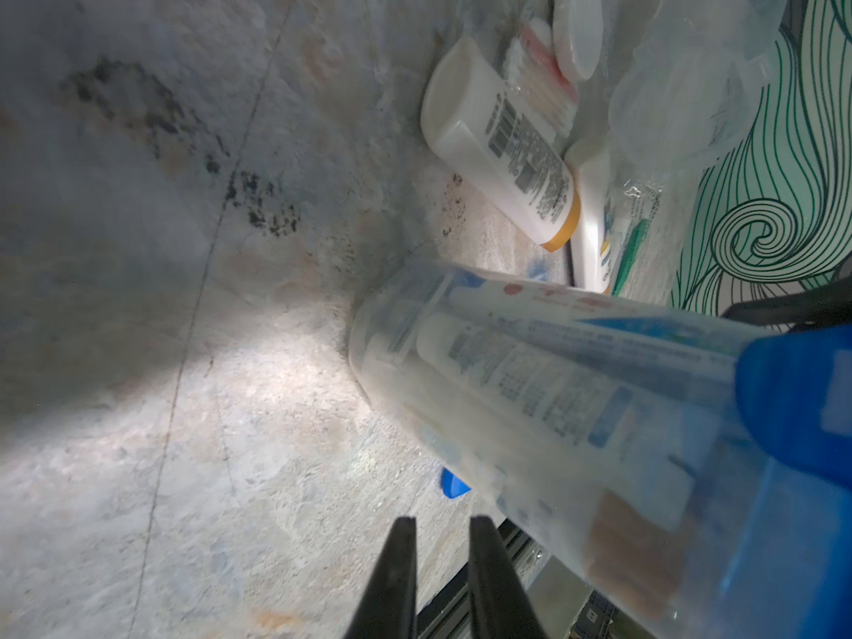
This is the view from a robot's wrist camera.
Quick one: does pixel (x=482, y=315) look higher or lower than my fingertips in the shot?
higher
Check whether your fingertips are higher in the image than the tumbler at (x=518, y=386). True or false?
false
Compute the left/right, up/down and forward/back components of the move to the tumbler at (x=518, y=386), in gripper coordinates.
2.0 cm to the right, 3.4 cm up, 1.3 cm forward
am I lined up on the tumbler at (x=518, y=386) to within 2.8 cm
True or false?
false
